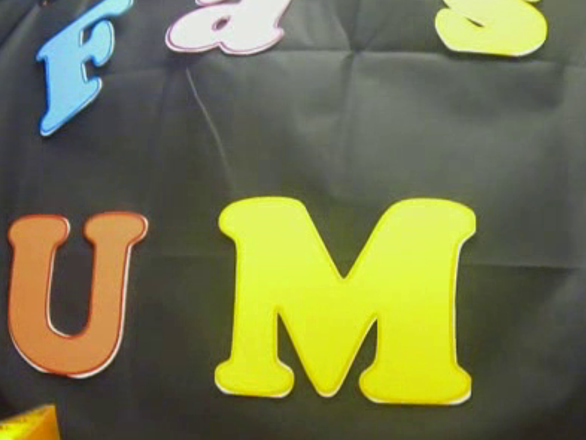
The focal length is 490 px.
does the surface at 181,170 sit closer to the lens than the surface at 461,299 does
no
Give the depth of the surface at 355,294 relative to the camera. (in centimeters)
61 centimeters
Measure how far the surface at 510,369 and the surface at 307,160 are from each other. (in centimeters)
43 centimeters
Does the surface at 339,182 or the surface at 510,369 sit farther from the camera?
the surface at 339,182
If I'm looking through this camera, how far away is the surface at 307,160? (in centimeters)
69 centimeters
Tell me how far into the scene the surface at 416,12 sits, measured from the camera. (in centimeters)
74 centimeters
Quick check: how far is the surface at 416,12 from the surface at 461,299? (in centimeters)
56 centimeters
